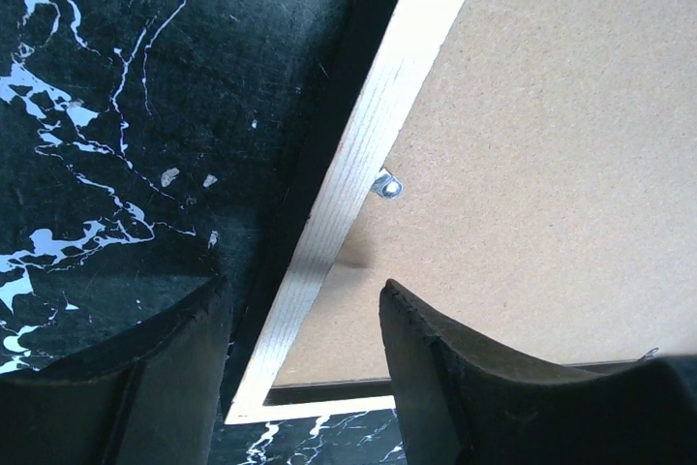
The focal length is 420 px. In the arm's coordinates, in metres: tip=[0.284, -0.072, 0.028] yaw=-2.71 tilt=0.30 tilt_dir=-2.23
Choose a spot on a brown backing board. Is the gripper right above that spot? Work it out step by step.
Brown backing board: at (553, 228)
Where the gripper would land: (304, 286)
Gap right in the image: about 0.110 m
Gap up in the image: about -0.002 m
Image right, in the arm's axes = (cos(yaw), sin(yaw)) = (cos(-2.71), sin(-2.71)) = (-0.908, -0.418)
Image up, in the arm's axes = (-sin(yaw), cos(yaw)) = (0.418, -0.908)
Move = gap right * image right + gap up * image up = 0.110 * (-0.908, -0.418) + (-0.002) * (0.418, -0.908) = (-0.101, -0.044) m
Goal = tip + move = (0.284, -0.072) + (-0.101, -0.044) = (0.183, -0.116) m
Length of the move = sqrt((-0.101)^2 + (-0.044)^2) = 0.110 m
Lined up (within 0.02 m)? 0.110 >= 0.02, so no
